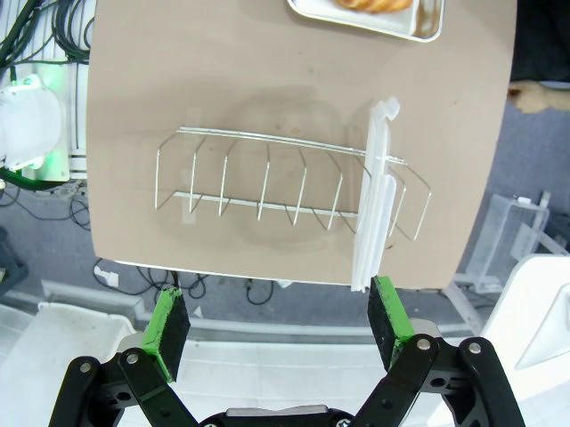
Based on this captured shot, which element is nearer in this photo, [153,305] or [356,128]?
[356,128]

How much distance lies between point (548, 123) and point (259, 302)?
1859 mm

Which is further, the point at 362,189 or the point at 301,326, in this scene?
the point at 301,326

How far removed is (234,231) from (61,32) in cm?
48.2

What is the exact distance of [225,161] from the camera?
404 millimetres

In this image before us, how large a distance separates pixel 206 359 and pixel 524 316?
1367mm

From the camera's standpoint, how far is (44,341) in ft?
3.932

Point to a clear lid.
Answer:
[375,214]

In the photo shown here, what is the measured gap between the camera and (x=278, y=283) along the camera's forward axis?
156.8 centimetres

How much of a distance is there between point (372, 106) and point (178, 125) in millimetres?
249

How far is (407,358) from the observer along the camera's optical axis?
8.7cm

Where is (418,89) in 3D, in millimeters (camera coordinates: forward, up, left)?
(384, 175, -177)

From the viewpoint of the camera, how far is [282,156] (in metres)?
0.409

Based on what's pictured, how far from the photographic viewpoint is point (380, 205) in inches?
10.63

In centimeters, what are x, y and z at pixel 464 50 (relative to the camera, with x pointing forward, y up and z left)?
(36.2, 23.9, -25.1)

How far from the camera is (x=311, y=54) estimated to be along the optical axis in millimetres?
361

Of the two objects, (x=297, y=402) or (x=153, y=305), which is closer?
(x=297, y=402)

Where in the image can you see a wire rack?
[267, 192]

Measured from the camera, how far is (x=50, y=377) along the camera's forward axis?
103.5 centimetres
